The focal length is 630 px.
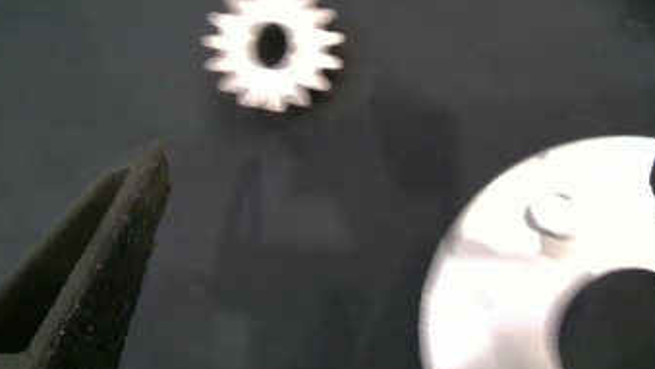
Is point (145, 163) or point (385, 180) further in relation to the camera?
point (385, 180)

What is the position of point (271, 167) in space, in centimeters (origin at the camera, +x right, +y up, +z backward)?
(-2.0, 0.6, -23.3)

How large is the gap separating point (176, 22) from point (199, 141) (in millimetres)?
45

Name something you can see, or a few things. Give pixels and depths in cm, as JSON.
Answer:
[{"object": "white disc", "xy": [487, 333], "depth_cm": 21.9}]

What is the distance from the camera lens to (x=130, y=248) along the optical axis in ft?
0.346

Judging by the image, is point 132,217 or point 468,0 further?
point 468,0

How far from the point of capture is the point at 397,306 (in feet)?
0.751

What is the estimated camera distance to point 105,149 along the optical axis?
24.1 centimetres

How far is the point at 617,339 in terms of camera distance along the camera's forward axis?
0.219m

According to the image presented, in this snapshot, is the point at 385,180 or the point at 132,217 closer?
the point at 132,217

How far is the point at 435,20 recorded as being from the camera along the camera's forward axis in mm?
222

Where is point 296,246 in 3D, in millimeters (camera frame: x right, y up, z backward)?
(-11, -23, -233)

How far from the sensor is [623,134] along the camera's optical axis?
0.215 metres

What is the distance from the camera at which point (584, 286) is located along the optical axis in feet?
0.719

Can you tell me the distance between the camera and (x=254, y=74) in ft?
0.689

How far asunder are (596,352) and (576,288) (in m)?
0.024

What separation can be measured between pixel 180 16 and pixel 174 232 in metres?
0.081

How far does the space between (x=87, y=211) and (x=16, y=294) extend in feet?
0.063
